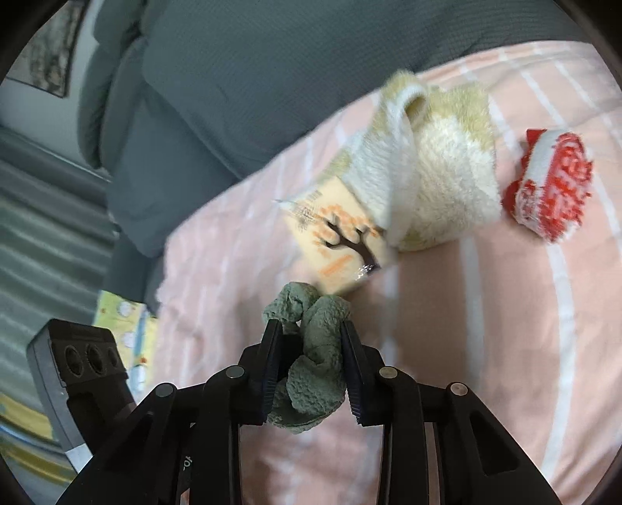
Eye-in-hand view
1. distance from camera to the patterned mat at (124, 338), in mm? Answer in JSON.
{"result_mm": 672}
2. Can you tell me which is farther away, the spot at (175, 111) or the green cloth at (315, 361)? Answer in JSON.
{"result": "spot at (175, 111)"}
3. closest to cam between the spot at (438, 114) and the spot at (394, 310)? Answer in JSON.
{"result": "spot at (438, 114)"}
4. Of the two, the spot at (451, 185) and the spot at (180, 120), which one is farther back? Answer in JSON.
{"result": "spot at (180, 120)"}
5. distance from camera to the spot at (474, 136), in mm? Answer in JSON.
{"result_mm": 96}
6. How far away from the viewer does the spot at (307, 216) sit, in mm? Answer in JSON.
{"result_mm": 171}
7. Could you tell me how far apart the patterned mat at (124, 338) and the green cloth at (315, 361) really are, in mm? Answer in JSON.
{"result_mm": 921}
